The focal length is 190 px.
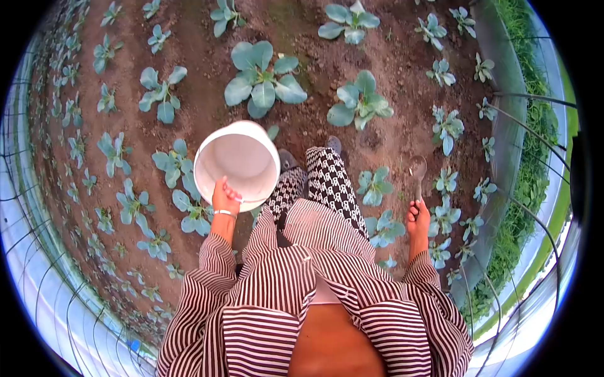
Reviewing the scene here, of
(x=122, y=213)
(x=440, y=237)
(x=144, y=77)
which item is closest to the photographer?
(x=144, y=77)

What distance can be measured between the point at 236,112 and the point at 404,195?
134.4 cm

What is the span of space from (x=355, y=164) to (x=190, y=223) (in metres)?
1.206

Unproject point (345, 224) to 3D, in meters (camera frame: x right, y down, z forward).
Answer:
(0.145, 0.121, 0.490)

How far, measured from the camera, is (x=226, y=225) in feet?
1.453

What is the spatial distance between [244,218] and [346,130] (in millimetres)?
963

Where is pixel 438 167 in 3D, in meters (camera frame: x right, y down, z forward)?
(1.074, -0.086, 1.102)

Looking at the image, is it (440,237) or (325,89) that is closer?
(325,89)

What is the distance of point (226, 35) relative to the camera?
876 mm

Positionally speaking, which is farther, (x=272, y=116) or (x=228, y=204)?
(x=272, y=116)

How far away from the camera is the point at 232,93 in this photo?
90.4 centimetres

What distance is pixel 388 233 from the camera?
1231 millimetres

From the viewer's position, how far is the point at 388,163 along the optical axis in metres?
1.160

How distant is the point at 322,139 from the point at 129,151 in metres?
1.437

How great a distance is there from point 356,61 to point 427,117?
61.1 centimetres

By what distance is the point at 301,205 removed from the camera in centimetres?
53.0

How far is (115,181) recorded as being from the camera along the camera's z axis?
1.212 meters

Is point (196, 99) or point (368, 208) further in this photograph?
point (368, 208)

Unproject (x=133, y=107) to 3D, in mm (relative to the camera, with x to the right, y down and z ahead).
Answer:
(-1180, -537, 1006)

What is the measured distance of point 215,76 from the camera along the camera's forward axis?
1044 millimetres

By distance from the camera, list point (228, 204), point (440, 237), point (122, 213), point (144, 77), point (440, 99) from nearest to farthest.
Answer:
point (228, 204), point (144, 77), point (440, 99), point (122, 213), point (440, 237)

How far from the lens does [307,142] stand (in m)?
1.195

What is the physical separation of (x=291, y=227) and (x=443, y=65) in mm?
1344
